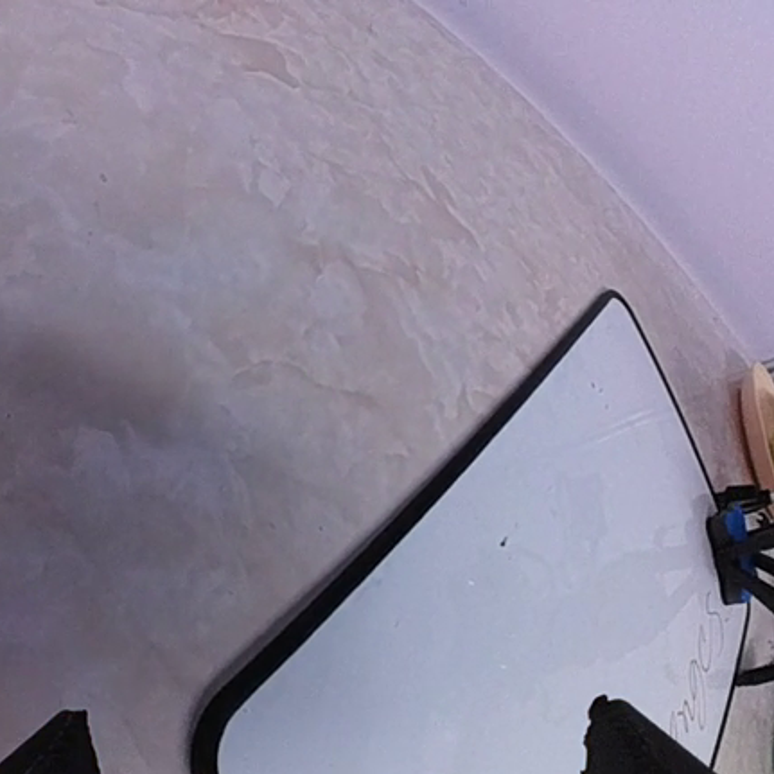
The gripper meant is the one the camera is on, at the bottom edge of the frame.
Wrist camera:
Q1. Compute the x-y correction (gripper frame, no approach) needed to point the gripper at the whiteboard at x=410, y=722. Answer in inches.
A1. 1.0 inches right, 3.5 inches down.

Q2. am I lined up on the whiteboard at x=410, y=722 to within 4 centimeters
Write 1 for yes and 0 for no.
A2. 0

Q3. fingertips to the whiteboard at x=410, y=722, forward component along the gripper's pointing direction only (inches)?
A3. Approximately 2.9 inches.

